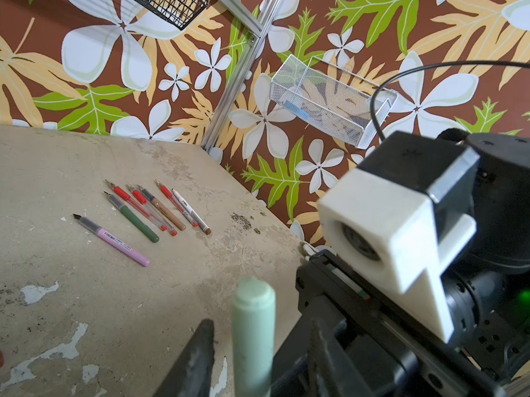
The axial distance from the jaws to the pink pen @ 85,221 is 23cm.
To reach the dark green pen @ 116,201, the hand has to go left.
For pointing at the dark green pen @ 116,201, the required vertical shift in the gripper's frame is down.
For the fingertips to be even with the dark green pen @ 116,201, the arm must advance 29cm.
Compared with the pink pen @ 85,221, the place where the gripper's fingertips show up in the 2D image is lower.
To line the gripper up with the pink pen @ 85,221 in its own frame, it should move 25cm left and 10cm down.
